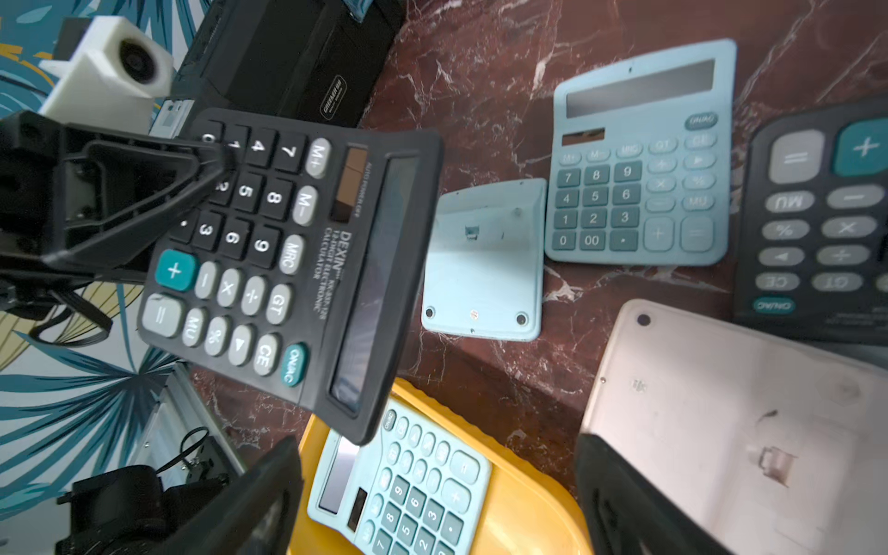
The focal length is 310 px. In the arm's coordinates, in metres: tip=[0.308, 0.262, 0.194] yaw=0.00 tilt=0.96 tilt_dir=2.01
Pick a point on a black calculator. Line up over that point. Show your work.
Black calculator: at (285, 272)
Going straight down, the gripper lands at: (560, 423)
Error right in the image: about -0.069 m
Error up in the image: about 0.063 m
Image right, in the arm's axes = (cos(yaw), sin(yaw)) = (cos(0.00), sin(0.00)) = (1.000, 0.000)
Image up, in the arm's axes = (-sin(yaw), cos(yaw)) = (0.000, 1.000)
Move = error right * image right + error up * image up = -0.069 * (1.000, 0.000) + 0.063 * (0.000, 1.000) = (-0.069, 0.063) m
Goal = tip + move = (0.308, 0.262) + (-0.069, 0.063) = (0.239, 0.325) m
Distance to move = sqrt((-0.069)^2 + 0.063^2) = 0.093 m
Lined up before moving (within 0.02 m)? 0.093 >= 0.02, so no
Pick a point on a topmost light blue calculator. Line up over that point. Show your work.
Topmost light blue calculator: at (639, 180)
Going straight down, the gripper lands at: (560, 423)
Error right in the image: about 0.084 m
Error up in the image: about 0.162 m
Image right, in the arm's axes = (cos(yaw), sin(yaw)) = (cos(0.00), sin(0.00)) = (1.000, 0.000)
Image up, in the arm's axes = (-sin(yaw), cos(yaw)) = (0.000, 1.000)
Move = error right * image right + error up * image up = 0.084 * (1.000, 0.000) + 0.162 * (0.000, 1.000) = (0.084, 0.162) m
Goal = tip + move = (0.308, 0.262) + (0.084, 0.162) = (0.392, 0.424) m
Distance to move = sqrt(0.084^2 + 0.162^2) = 0.182 m
Lined up before moving (within 0.02 m)? 0.182 >= 0.02, so no
